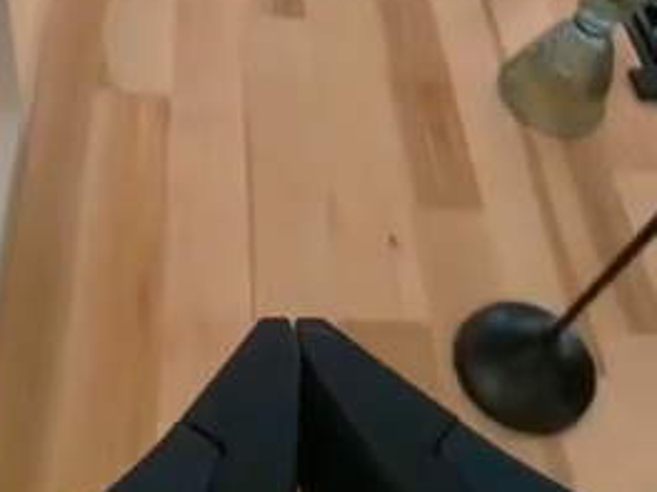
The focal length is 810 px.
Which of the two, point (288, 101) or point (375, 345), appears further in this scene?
point (288, 101)

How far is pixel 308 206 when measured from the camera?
453 millimetres

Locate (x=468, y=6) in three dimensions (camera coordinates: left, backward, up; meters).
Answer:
(-0.098, -0.594, 0.173)

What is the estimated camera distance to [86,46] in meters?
0.489

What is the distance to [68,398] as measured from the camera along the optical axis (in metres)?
0.355

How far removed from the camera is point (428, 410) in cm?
8.0

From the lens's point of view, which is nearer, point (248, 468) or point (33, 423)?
point (248, 468)

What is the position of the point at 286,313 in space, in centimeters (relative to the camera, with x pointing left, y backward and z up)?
(2.3, -40.9, -3.4)

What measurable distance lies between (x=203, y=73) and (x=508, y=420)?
0.268 metres

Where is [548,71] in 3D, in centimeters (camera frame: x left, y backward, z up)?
(-13.4, -52.1, 10.9)

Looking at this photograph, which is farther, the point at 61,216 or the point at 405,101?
the point at 405,101

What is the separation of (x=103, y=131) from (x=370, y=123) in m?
0.162

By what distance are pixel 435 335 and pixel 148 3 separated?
28.8 centimetres

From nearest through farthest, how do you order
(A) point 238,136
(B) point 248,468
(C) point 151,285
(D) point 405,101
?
(B) point 248,468, (C) point 151,285, (A) point 238,136, (D) point 405,101

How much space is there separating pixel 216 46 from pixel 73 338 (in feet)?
0.746

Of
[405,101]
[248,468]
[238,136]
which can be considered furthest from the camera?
[405,101]

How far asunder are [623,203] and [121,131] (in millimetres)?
300

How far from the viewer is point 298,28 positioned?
540mm

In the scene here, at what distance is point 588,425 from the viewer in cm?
40.9

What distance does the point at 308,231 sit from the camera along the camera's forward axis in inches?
17.40

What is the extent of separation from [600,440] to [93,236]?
0.877ft

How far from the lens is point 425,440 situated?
2.87 inches

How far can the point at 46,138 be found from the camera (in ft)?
1.444
